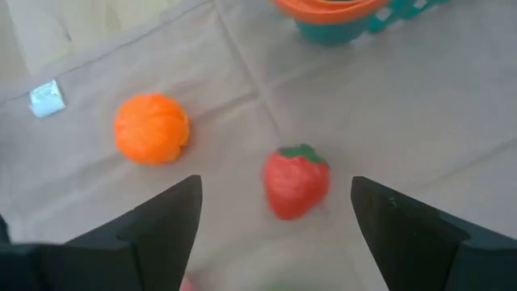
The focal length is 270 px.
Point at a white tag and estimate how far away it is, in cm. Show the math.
Position in the image: (46, 98)
Opposite edges: (30, 106), (62, 92)
Size in the image = sqrt((62 - 30)**2 + (106 - 92)**2) = 35 px
True size ~ 3.1 cm
Distance = focal length * true size / size in the image = 270 * 3.1 / 35 = 23.9 cm
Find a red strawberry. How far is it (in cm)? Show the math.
Position in the image: (296, 181)
Opposite edges: (292, 147), (302, 215)
Size in the image = sqrt((302 - 292)**2 + (215 - 147)**2) = 69 px
True size ~ 4.3 cm
Distance = focal length * true size / size in the image = 270 * 4.3 / 69 = 16.8 cm
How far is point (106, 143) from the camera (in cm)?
21.7
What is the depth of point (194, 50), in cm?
22.4
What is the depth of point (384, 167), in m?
0.189
